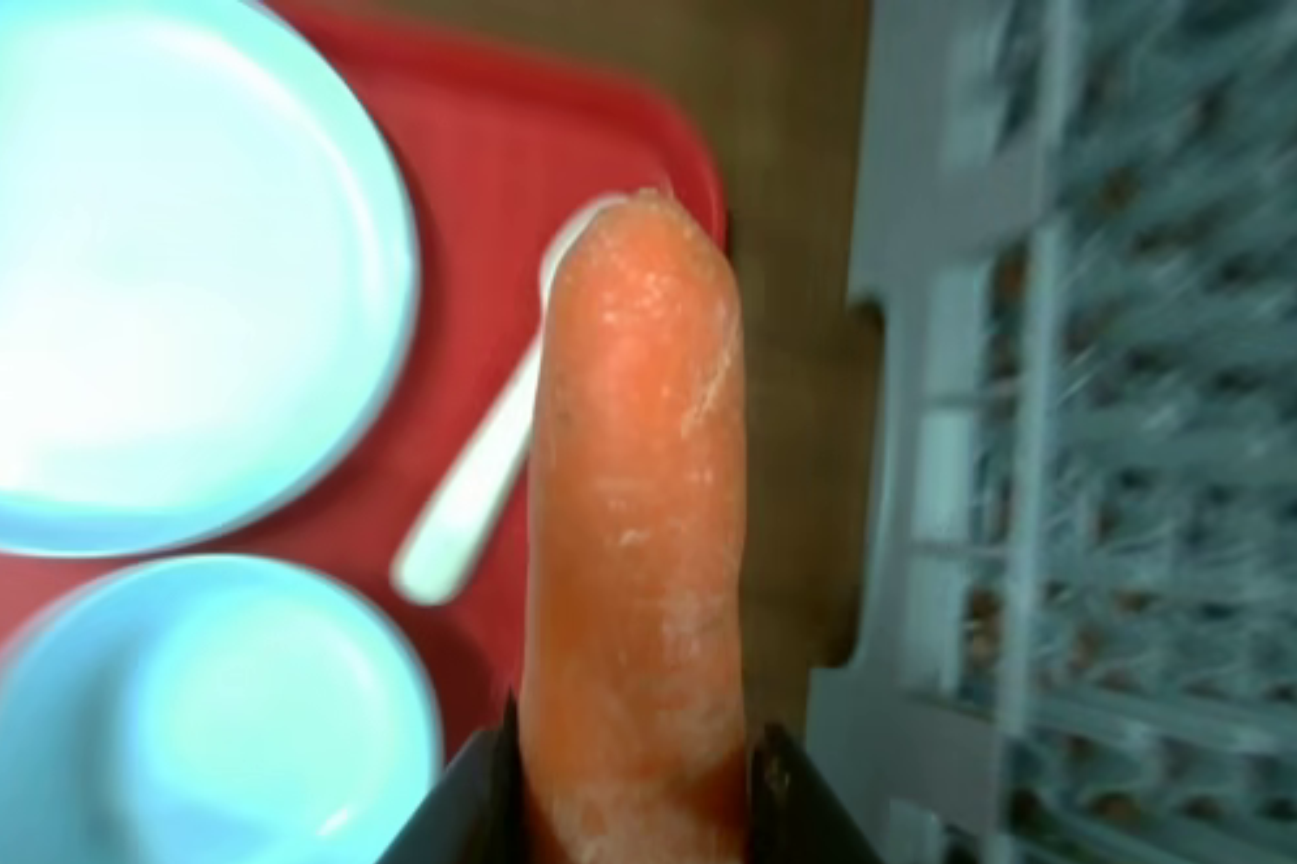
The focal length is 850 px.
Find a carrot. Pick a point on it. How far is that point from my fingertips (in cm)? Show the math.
Where the fingertips would meet: at (632, 771), depth ≈ 9.5 cm
Carrot: at (630, 703), depth ≈ 8.0 cm
Forward = object depth − fingertip depth = 8.0 − 9.5 = -1.5 cm
Right of the fingertips ≈ 0.0 cm
Down from the fingertips ≈ -1.2 cm
Straight-line distance = √(forward² + right² + down²) = √((-1.5)² + 0.0² + (-1.2)²) = 1.9 cm
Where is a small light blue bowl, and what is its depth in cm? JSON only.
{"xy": [189, 768], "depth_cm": 26.6}
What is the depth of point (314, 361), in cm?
28.3
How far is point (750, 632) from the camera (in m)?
0.334
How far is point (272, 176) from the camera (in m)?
0.282
